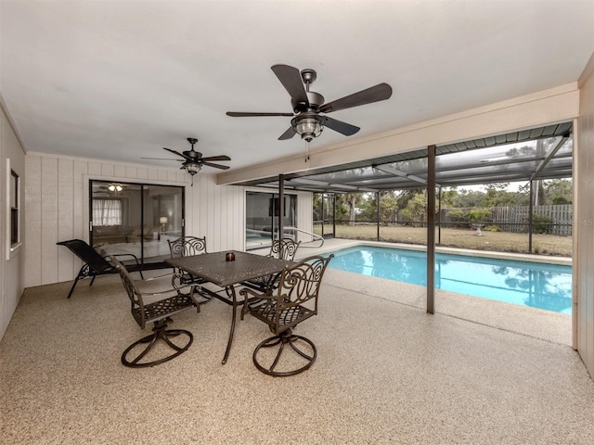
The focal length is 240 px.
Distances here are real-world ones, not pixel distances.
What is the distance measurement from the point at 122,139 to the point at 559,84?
5119mm

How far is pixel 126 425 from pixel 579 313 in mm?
3655

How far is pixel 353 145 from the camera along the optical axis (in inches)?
147

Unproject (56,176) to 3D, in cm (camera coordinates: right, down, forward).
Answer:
(-439, -84, 438)

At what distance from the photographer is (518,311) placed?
3148 millimetres

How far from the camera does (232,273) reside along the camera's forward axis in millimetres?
2469

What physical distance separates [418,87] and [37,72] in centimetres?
314

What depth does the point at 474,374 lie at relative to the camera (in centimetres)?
192

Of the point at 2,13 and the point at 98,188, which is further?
the point at 98,188

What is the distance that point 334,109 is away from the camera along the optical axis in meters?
1.79

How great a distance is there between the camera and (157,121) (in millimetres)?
2904

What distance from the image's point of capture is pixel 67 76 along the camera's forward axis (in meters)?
1.95

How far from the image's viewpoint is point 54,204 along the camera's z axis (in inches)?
172

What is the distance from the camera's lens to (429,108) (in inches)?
101

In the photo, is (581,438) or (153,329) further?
(153,329)

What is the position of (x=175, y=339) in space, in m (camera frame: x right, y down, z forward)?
(-1.24, 1.20, 2.45)

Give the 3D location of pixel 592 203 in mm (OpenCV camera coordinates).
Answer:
(2255, -145, 1831)

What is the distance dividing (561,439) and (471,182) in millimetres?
7360

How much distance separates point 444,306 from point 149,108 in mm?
4390

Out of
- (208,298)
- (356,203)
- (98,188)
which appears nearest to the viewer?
(208,298)

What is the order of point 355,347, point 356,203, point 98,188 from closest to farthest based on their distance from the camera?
point 355,347, point 98,188, point 356,203

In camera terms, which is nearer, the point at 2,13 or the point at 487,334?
the point at 2,13

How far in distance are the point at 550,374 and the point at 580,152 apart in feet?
6.29
